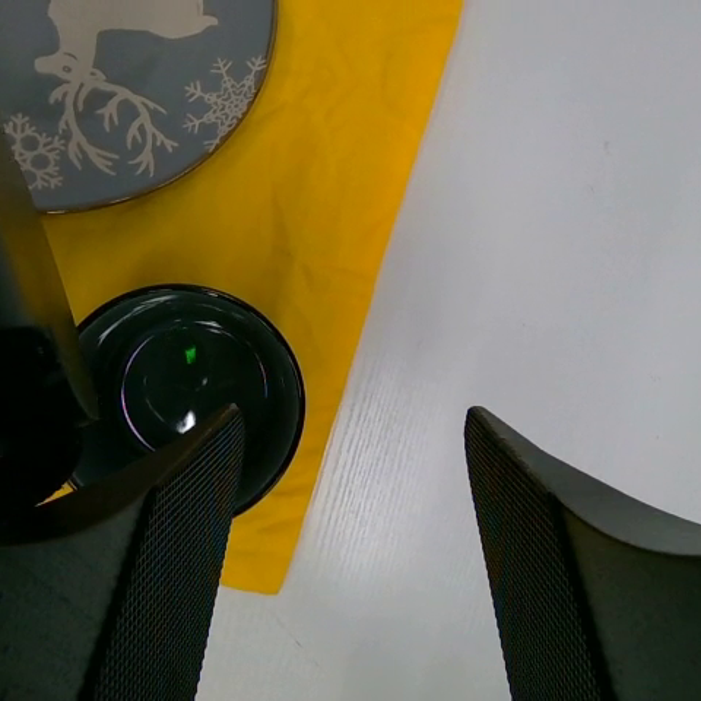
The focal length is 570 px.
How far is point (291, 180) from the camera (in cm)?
29.4
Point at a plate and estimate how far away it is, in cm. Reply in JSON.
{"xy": [117, 94], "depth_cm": 27.2}
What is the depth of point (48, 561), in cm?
5.8
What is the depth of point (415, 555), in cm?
31.5
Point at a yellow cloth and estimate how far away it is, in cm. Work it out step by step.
Location: (282, 222)
Opposite edges: (87, 213), (369, 300)
Span in pixels = √((369 − 87)² + (300 − 213)²) = 295 px
Physical span ≈ 14.5 cm
Distance from the camera = focal length × physical span / span in pixels = 570 × 14.5 / 295 = 28.0 cm
